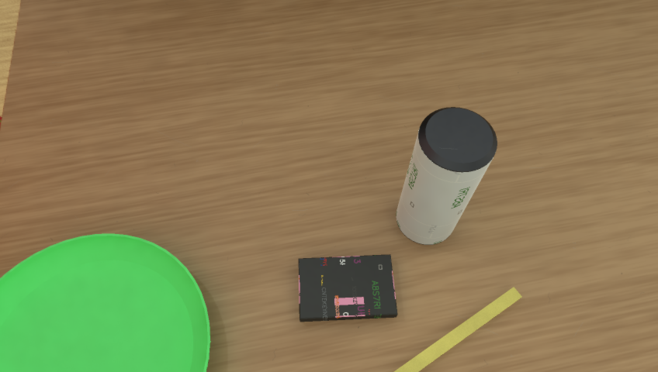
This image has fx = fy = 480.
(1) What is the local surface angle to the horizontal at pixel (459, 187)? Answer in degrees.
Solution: 90 deg
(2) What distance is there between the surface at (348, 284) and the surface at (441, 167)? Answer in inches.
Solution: 5.4 in
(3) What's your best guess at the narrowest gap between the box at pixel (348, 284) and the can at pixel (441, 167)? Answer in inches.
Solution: 1.0 in
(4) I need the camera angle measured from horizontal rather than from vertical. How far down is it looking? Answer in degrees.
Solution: 61 deg
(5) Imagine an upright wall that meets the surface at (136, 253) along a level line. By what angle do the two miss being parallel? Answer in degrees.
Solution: 51 deg
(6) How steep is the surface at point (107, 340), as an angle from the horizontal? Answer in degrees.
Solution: 0 deg
